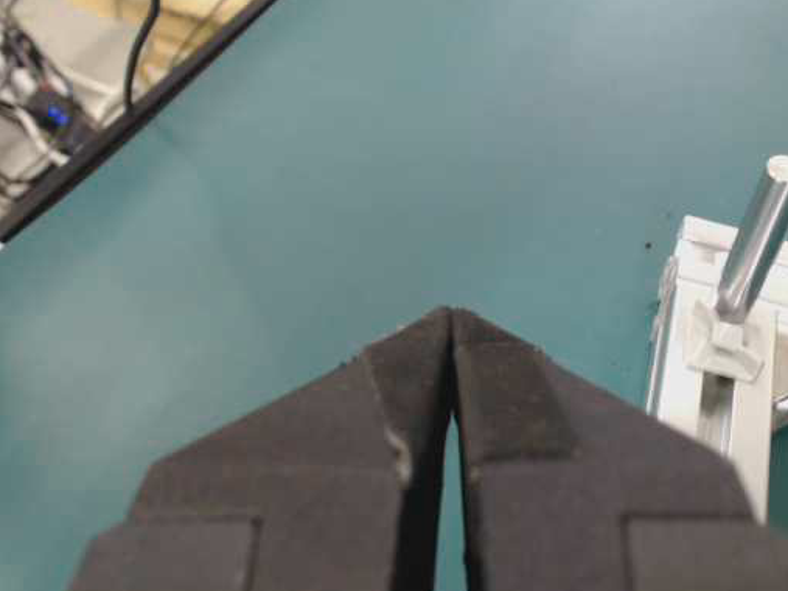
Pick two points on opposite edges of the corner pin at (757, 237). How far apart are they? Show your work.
True span ≈ 1.1 cm
Edge pixels: (738, 228), (780, 248)
Span in pixels = √((780 - 738)² + (248 - 228)²) = 47 px
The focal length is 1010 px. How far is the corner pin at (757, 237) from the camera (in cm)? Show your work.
Depth = focal length · true span / span in pixels = 1010 · 1.1 / 47 = 23.6 cm
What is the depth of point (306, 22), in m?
0.400
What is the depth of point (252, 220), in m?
0.321
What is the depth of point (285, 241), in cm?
31.6
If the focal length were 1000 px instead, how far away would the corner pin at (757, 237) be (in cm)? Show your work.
Depth = focal length · true span / span in pixels = 1000 · 1.1 / 47 = 23.4 cm
